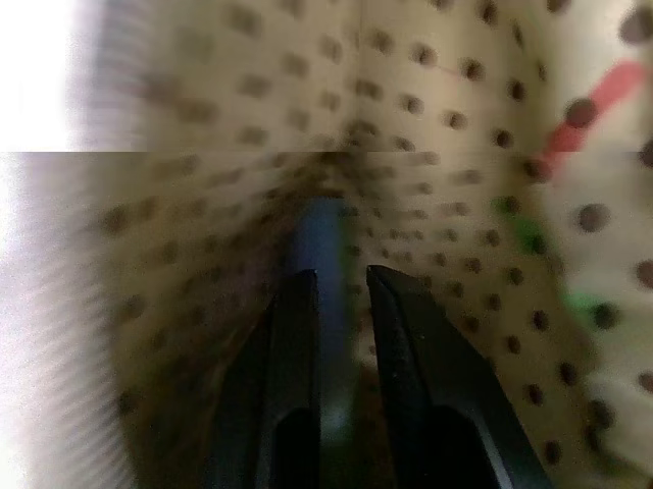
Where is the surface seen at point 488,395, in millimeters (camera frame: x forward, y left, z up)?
(61, -26, -23)

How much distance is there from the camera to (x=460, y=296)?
100 millimetres

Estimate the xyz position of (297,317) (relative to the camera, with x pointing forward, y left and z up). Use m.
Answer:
(0.074, 0.004, -0.013)

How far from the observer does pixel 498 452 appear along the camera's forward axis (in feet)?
0.179

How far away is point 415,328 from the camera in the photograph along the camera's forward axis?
2.80 inches

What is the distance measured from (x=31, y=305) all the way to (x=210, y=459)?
3.6 cm

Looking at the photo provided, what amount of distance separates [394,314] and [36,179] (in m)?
0.063

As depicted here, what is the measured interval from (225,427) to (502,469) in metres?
0.039

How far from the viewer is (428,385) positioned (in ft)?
0.203

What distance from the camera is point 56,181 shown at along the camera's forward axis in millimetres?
60

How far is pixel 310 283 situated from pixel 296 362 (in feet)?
0.073

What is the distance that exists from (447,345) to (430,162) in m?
0.048

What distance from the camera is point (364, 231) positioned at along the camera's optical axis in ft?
0.423

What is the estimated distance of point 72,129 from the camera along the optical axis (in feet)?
0.195

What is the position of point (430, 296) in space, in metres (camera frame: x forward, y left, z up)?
(0.079, -0.022, -0.010)

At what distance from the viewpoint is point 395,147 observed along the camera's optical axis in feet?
0.336

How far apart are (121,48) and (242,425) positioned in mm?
59

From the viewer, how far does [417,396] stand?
0.063 metres
